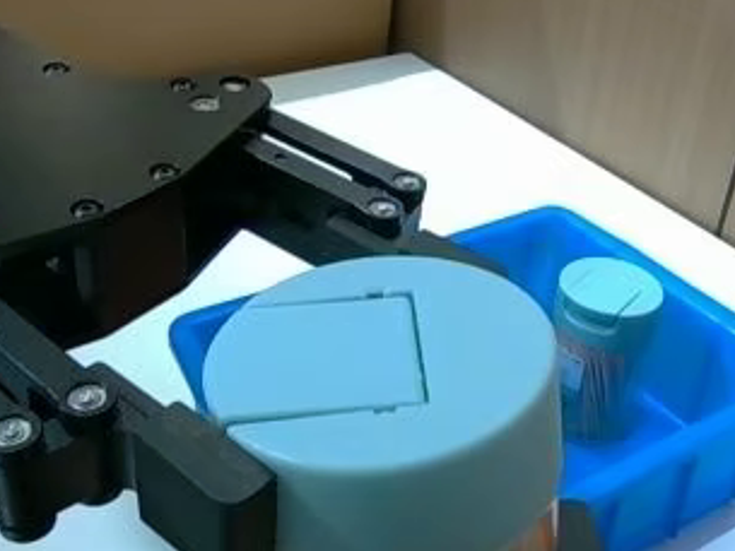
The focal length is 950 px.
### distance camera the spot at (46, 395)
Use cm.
The camera sees the spot at (46, 395) at a depth of 12.5 centimetres.

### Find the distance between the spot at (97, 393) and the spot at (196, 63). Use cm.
Straight-line distance, the spot at (97, 393) to the spot at (196, 63): 72.4 centimetres.

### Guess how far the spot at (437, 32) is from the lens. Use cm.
The spot at (437, 32) lies at roughly 86.0 centimetres from the camera.

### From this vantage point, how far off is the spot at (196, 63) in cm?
The image puts the spot at (196, 63) at a depth of 81.2 centimetres.

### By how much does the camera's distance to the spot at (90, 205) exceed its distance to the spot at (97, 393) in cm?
The additional distance from the camera to the spot at (90, 205), beyond the spot at (97, 393), is 2.6 centimetres.

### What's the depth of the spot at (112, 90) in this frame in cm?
The spot at (112, 90) lies at roughly 17.7 centimetres from the camera.

